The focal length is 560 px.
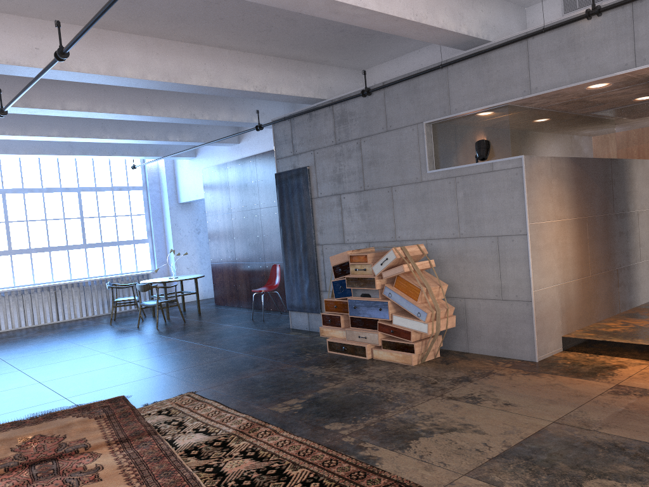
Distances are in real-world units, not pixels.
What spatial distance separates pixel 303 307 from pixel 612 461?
5800 millimetres

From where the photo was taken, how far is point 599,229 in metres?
6.86

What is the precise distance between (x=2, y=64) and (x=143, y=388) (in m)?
3.60

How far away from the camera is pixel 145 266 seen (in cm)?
1404

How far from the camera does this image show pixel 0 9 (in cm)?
547

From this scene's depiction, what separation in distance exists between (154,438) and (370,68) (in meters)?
6.33

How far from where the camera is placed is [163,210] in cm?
1422

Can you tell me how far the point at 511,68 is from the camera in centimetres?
573

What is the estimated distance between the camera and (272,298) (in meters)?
10.6

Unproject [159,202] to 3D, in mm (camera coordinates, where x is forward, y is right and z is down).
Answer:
(14188, -4779, -1344)

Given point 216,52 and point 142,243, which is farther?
point 142,243

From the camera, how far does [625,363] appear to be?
5.53 meters

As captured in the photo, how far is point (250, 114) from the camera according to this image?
9547 mm

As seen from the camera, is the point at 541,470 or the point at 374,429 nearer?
the point at 541,470

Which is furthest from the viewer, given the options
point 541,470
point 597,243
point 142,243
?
point 142,243

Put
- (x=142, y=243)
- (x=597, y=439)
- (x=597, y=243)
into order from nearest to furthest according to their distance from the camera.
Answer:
(x=597, y=439), (x=597, y=243), (x=142, y=243)

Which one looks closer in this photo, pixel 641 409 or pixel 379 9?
pixel 641 409

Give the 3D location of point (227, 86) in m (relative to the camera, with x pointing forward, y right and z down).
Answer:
(7.20, -1.56, -2.17)

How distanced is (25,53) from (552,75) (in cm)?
525

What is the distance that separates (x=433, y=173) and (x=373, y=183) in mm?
1020

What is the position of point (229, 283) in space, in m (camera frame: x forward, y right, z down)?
(12.50, -2.64, 0.62)

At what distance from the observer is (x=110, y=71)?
6.23 meters

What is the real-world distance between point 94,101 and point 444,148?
16.2ft
